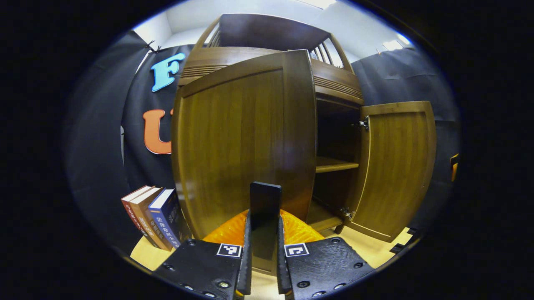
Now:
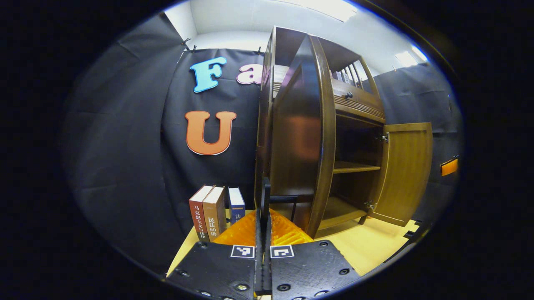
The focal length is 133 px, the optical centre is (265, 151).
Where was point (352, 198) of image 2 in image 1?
[327, 201]
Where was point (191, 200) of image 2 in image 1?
[123, 199]
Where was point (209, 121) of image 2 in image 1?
[164, 119]
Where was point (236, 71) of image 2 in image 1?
hidden
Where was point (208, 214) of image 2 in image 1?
[138, 214]
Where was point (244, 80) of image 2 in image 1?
hidden
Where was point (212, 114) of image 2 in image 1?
[167, 112]
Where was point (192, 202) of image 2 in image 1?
[124, 202]
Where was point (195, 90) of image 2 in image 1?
[153, 89]
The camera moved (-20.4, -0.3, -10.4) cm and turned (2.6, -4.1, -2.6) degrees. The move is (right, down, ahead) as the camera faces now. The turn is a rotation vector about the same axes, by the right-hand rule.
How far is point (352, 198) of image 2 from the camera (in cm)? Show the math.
Same point in image 1: (327, 201)
Lens distortion: too large to triangulate
Estimated depth ≈ 64.1 cm
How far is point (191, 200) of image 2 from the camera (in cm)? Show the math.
Same point in image 1: (123, 199)
Lens distortion: too large to triangulate
Estimated depth ≈ 31.0 cm
